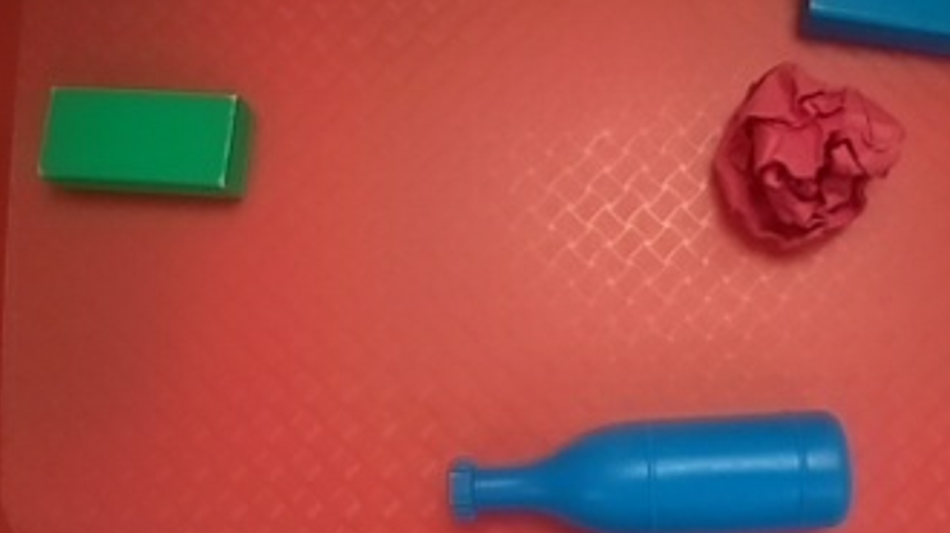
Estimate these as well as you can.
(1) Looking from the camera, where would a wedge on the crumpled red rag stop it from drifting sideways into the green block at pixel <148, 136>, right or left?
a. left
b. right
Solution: a
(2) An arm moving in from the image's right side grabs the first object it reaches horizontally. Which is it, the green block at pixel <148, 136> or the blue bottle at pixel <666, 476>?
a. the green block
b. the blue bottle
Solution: b
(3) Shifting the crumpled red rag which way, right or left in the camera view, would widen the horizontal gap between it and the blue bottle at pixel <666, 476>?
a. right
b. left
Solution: a
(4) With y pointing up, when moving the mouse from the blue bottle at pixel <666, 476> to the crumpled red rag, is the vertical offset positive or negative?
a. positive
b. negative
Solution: a
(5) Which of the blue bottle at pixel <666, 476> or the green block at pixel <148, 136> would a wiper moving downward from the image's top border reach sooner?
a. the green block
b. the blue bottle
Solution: a
